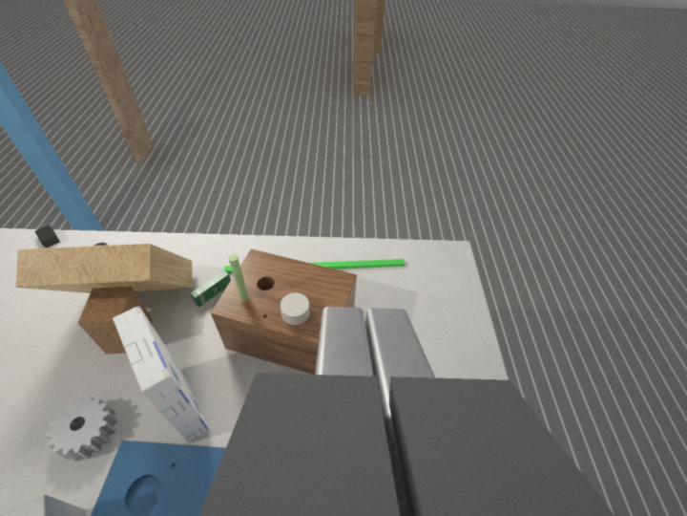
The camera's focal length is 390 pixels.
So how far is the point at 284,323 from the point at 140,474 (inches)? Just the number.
7.6
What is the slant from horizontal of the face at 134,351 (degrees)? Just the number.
0
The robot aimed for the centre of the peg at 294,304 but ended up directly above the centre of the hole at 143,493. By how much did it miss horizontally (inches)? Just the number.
8.0
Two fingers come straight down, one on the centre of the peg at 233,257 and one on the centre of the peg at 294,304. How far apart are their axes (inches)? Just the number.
2.4
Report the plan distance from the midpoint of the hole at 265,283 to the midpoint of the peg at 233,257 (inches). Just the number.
1.1
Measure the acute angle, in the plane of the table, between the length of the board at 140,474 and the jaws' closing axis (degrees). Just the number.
3
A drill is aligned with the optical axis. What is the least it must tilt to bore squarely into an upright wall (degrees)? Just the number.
49
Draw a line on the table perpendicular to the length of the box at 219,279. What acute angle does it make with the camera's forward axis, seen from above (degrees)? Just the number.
48
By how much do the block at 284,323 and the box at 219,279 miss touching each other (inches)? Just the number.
1.5
